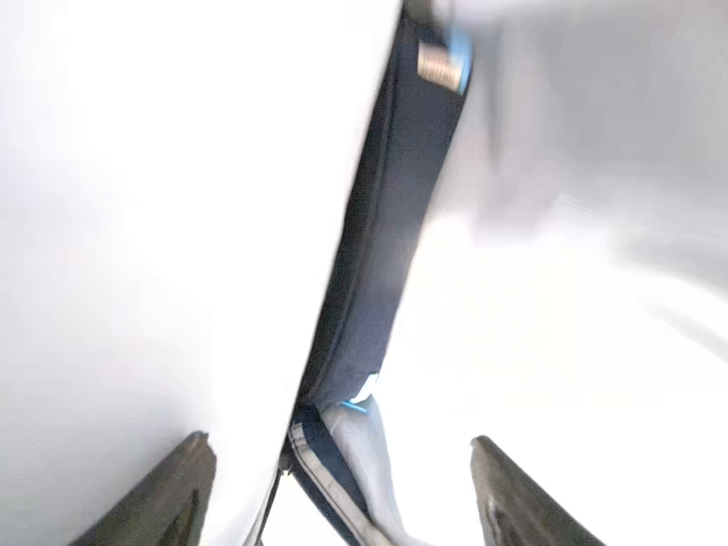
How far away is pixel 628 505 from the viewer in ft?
0.523

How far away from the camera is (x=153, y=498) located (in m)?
0.065

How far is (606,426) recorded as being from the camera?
0.163 metres

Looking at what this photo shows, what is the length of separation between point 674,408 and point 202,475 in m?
0.197

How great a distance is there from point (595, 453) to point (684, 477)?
0.031 metres

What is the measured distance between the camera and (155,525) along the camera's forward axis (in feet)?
0.212

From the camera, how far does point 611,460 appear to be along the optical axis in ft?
0.535

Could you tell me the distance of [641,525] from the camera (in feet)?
0.512

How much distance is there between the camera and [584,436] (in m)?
0.170

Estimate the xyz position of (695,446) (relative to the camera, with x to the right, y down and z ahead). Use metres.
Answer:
(0.145, 0.071, 0.144)

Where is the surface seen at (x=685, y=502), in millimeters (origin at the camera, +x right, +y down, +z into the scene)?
(143, 96, 146)

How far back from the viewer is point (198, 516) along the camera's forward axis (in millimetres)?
83

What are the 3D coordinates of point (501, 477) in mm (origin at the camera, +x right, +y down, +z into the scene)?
(34, 48, 79)

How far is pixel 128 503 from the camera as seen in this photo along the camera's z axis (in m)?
0.063
